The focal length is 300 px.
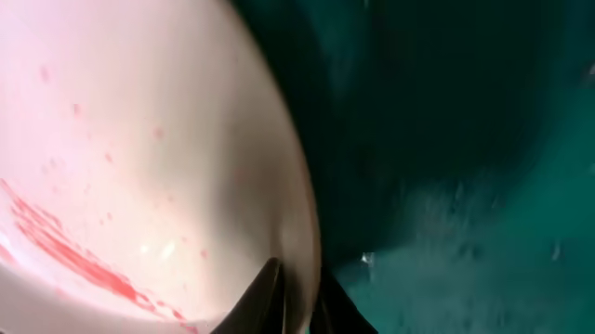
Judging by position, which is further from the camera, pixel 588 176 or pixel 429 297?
pixel 429 297

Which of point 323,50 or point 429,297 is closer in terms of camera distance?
point 323,50

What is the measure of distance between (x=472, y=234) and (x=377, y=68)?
1.98 inches

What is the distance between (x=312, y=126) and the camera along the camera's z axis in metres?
0.076

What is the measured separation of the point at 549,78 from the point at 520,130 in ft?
0.037

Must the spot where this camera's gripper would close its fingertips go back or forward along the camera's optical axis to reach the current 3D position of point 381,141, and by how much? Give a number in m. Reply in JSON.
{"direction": "back", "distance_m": 0.021}

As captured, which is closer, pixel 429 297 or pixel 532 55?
pixel 532 55

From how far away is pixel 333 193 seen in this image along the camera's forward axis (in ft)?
0.272

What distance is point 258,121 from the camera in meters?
0.078

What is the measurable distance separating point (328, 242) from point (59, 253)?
11.6 cm

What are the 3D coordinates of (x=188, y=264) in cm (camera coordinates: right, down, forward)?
(-3.9, 3.6, 10.9)

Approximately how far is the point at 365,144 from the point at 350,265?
4.0 cm

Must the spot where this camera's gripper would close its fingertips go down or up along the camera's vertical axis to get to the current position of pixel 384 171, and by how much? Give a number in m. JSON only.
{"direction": "up", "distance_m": 0.033}

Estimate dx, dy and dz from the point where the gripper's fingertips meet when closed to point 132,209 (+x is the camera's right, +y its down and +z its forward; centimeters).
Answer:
(-5.6, -2.0, 1.0)

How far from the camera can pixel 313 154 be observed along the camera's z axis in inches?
3.10

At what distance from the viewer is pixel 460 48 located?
61 mm

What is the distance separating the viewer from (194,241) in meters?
0.104

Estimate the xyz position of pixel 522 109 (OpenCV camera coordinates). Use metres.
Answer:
(0.048, -0.012, 0.063)

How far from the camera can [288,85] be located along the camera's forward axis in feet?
0.237

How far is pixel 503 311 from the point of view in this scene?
3.42 inches

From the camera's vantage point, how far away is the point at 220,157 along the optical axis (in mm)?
86

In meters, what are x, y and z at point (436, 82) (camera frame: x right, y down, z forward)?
(0.031, -0.018, 0.065)

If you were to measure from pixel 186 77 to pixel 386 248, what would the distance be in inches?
2.86

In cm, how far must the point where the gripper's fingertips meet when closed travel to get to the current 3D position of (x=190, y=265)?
4.0

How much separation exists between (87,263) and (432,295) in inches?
5.17
